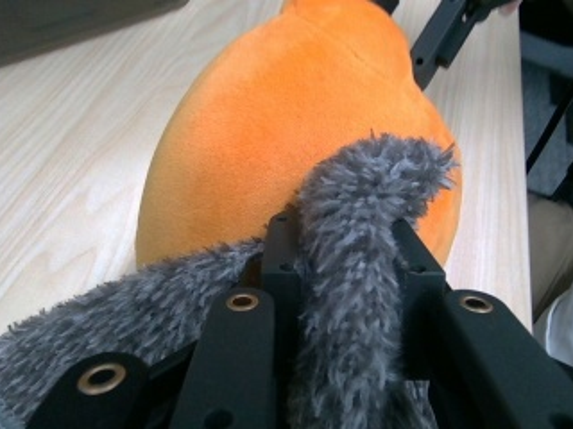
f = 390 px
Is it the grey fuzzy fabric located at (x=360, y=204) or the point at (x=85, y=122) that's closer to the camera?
the grey fuzzy fabric located at (x=360, y=204)
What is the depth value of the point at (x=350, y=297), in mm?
73mm
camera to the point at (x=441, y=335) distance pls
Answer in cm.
6.8cm
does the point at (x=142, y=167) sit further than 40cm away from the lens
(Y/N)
N
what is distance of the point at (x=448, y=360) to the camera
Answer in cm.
6.5cm
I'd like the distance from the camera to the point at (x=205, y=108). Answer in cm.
12.4cm
